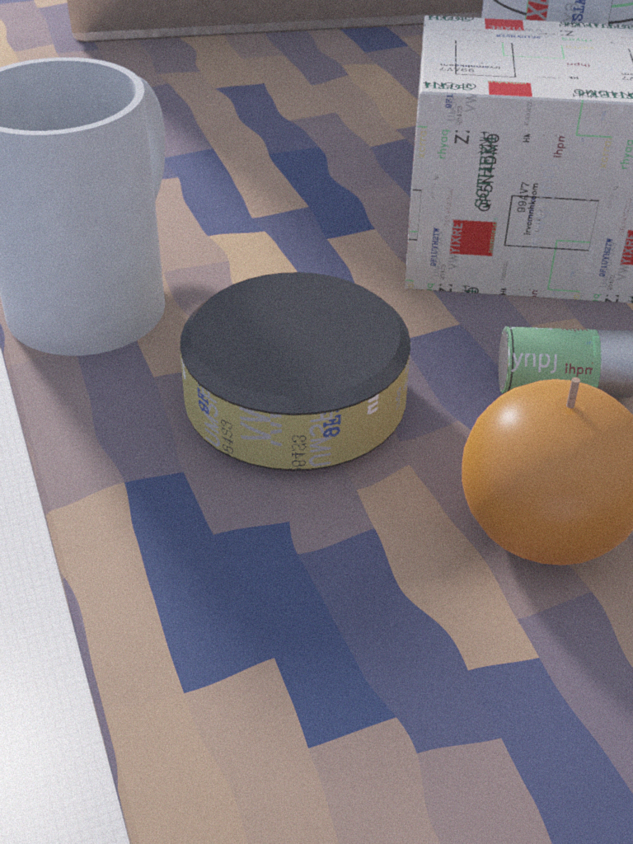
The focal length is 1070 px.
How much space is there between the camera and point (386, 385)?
1.230 ft

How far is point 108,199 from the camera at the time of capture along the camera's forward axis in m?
0.398

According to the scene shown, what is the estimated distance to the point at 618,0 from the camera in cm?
48.4

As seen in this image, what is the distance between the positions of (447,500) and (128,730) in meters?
0.137

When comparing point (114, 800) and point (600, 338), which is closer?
point (600, 338)

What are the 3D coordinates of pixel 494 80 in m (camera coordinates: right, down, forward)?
(0.070, -0.135, 0.424)

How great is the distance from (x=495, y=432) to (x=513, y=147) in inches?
5.85

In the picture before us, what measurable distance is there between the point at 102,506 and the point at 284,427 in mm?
69

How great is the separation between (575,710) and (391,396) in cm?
12.6

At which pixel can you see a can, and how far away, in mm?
(295, 371), 374 mm

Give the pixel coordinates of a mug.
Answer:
(79, 204)

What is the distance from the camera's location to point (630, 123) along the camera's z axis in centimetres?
41.5

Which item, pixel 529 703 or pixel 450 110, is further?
pixel 450 110

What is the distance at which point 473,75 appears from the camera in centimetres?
42.8

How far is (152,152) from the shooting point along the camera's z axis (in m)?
0.473

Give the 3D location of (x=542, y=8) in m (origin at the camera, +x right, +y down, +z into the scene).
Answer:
(0.104, -0.189, 0.490)

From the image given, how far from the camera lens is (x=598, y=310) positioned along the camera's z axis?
0.465 metres

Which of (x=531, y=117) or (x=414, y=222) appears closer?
(x=531, y=117)

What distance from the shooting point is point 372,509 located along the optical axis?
37.2cm
